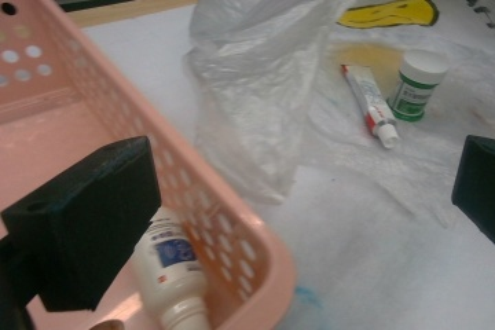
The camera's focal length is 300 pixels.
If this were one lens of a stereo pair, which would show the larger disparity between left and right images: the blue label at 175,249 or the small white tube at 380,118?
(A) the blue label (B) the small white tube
A
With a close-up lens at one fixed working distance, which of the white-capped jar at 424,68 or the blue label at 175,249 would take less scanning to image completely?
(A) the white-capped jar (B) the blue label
B
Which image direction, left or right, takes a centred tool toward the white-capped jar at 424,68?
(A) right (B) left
A
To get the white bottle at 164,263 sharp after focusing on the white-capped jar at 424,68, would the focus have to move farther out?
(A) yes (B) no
B
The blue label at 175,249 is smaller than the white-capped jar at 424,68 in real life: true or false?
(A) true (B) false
A
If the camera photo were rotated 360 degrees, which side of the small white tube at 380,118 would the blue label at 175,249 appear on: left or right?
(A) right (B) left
B
